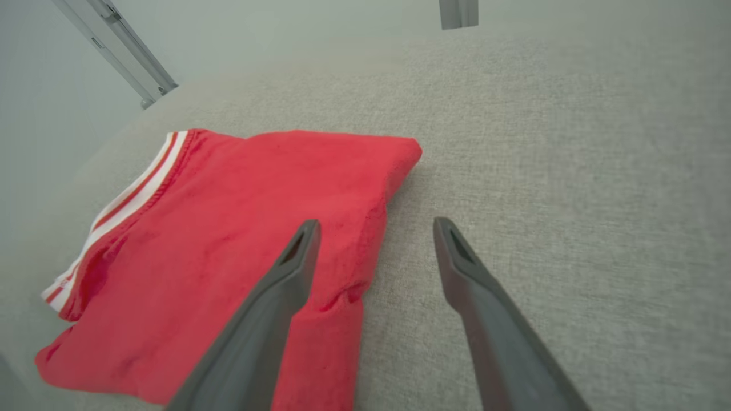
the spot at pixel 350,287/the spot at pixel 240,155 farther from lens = The spot at pixel 240,155.
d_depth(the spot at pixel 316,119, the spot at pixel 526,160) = 94 millimetres.
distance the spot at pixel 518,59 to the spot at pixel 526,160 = 121 millimetres.
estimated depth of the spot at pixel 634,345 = 101 millimetres.
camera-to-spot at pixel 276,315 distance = 71 millimetres.
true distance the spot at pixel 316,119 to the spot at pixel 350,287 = 181 millimetres.
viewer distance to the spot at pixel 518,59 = 229 millimetres.
